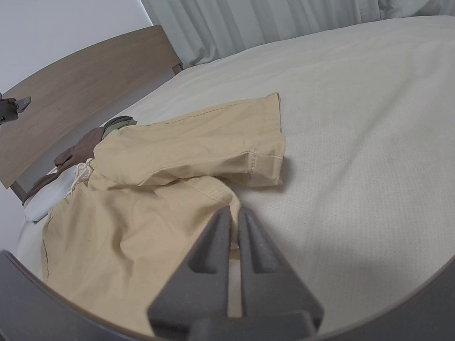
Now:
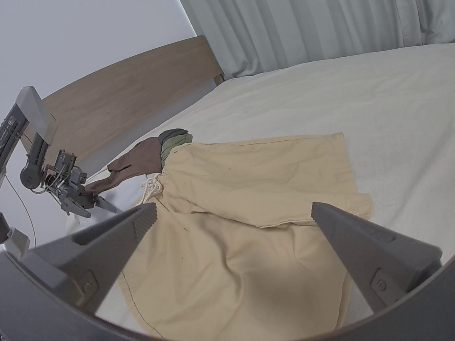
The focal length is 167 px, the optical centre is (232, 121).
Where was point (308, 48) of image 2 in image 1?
[264, 30]
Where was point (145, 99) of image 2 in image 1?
[97, 92]
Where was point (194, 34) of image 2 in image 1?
[150, 23]
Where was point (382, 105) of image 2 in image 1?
[329, 65]
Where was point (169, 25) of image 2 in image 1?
[124, 15]
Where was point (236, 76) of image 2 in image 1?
[194, 64]
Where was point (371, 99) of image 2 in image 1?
[318, 62]
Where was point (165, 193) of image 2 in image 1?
[91, 176]
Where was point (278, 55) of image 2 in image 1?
[235, 39]
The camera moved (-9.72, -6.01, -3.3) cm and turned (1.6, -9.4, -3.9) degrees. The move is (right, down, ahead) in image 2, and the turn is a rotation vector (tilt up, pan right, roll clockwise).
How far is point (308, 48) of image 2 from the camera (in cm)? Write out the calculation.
In image 1: (264, 30)
Lens distortion: too large to triangulate
Estimated depth ≈ 101.2 cm
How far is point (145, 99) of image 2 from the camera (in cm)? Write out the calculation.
In image 1: (97, 92)
Lens distortion: too large to triangulate
Estimated depth ≈ 101.1 cm
